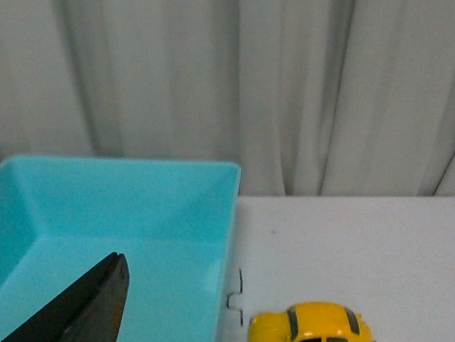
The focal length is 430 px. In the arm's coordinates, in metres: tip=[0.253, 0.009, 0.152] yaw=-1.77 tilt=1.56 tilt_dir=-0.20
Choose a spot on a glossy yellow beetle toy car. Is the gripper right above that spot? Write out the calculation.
Glossy yellow beetle toy car: pixel (315, 332)
Spot straight below the gripper: below the image
Offset right in the image: about 0.049 m
Offset up in the image: about 0.153 m
Image right, in the arm's axes = (cos(yaw), sin(yaw)) = (cos(-1.77), sin(-1.77)) = (-0.198, -0.980)
Image up, in the arm's axes = (-sin(yaw), cos(yaw)) = (0.980, -0.198)
Move = offset right * image right + offset up * image up = 0.049 * (-0.198, -0.980) + 0.153 * (0.980, -0.198) = (0.140, -0.078) m
Target = tip + move = (0.253, 0.009) + (0.140, -0.078) = (0.393, -0.069) m
Distance to move = sqrt(0.140^2 + (-0.078)^2) = 0.160 m
Lined up (within 0.02 m)? 0.160 >= 0.02, so no
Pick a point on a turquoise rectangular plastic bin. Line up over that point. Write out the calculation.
Turquoise rectangular plastic bin: pixel (45, 218)
Spot straight below the gripper: below the image
Offset right in the image: about -0.232 m
Offset up in the image: about 0.304 m
Image right, in the arm's axes = (cos(yaw), sin(yaw)) = (cos(-1.77), sin(-1.77)) = (-0.198, -0.980)
Image up, in the arm's axes = (-sin(yaw), cos(yaw)) = (0.980, -0.198)
Move = offset right * image right + offset up * image up = -0.232 * (-0.198, -0.980) + 0.304 * (0.980, -0.198) = (0.344, 0.167) m
Target = tip + move = (0.253, 0.009) + (0.344, 0.167) = (0.597, 0.176) m
Distance to move = sqrt(0.344^2 + 0.167^2) = 0.382 m
Lined up before the move (within 0.02 m)? 0.382 >= 0.02, so no
